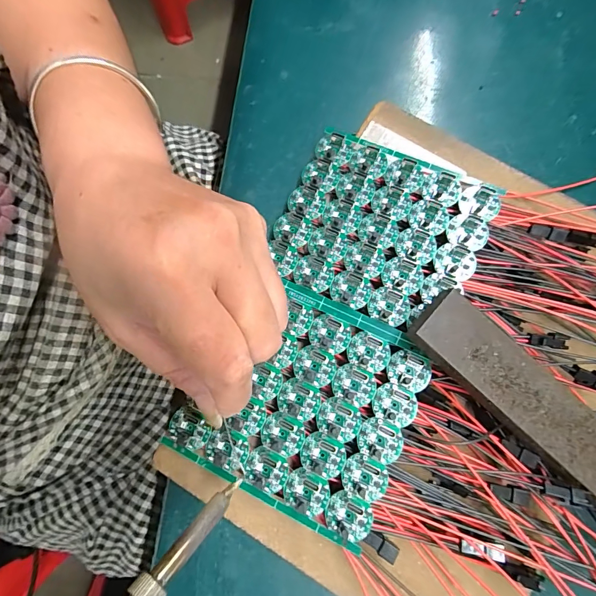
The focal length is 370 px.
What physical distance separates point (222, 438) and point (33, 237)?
0.525 ft

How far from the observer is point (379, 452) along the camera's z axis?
0.590 feet

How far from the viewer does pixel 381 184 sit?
21.3cm

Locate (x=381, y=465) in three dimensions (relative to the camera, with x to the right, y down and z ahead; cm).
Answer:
(4.0, 8.0, 17.8)

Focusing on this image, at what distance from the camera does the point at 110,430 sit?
0.296 meters

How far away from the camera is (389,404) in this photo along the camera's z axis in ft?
0.607

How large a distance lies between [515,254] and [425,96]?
117 millimetres

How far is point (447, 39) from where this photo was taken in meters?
0.251

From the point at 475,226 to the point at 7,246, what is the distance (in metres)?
0.254

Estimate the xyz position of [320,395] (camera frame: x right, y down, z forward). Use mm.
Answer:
(11, 49, 188)

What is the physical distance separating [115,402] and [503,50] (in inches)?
15.40

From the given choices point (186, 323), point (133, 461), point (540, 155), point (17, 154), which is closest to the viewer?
point (186, 323)

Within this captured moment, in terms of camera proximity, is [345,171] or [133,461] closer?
[345,171]

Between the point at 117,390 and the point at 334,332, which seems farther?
the point at 117,390

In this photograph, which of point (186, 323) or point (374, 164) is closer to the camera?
point (186, 323)

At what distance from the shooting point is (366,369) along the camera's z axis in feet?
0.625

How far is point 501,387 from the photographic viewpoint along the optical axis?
0.557 ft

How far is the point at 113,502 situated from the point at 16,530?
9.7 centimetres

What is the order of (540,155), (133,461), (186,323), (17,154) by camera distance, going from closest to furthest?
(186,323), (17,154), (540,155), (133,461)

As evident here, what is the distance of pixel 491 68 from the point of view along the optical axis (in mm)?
246

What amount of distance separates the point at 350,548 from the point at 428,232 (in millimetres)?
162

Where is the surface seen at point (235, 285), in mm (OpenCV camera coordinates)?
(-23, -4, 134)

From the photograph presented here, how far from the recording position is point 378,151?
0.710ft
